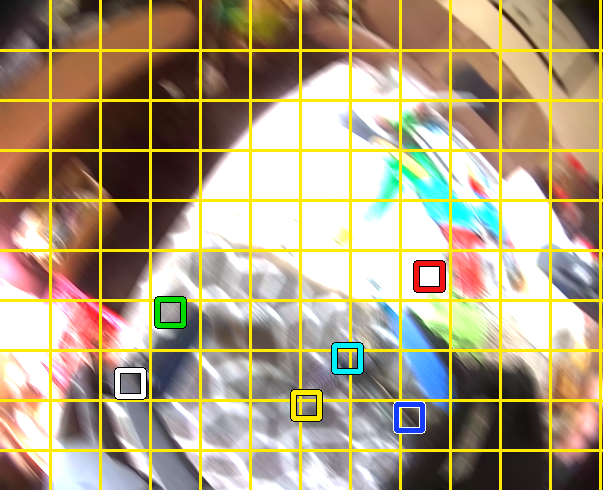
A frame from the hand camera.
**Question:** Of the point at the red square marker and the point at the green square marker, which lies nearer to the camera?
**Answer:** point at the green square marker

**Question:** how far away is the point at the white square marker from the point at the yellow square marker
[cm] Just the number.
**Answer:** 10.0

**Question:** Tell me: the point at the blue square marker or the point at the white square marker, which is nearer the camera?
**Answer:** point at the white square marker

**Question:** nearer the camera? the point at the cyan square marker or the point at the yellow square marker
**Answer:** point at the yellow square marker

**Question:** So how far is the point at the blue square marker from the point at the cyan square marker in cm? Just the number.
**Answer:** 8.1

